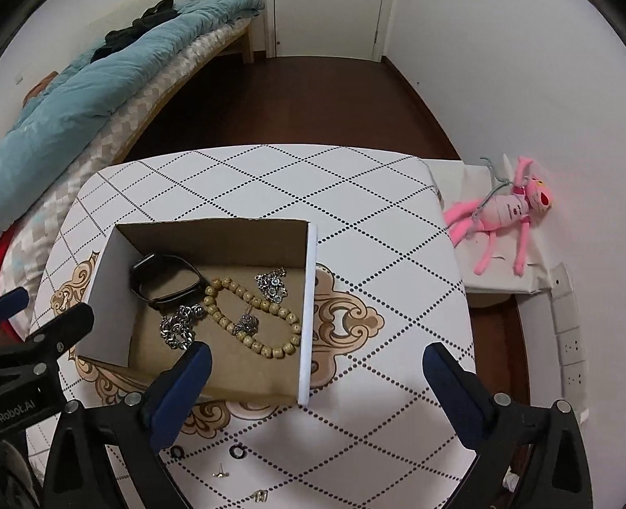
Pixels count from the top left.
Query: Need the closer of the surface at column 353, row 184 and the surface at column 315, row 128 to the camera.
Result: The surface at column 353, row 184.
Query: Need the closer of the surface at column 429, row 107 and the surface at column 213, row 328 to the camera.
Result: The surface at column 213, row 328.
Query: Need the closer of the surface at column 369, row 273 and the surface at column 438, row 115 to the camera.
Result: The surface at column 369, row 273.
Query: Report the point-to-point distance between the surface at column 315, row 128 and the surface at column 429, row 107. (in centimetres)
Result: ~64.7 centimetres.
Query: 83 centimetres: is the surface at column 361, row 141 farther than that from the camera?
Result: Yes.
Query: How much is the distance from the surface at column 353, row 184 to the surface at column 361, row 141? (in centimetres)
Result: ~88.4 centimetres.
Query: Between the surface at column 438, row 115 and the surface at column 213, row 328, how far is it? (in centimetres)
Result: ~134.7 centimetres.
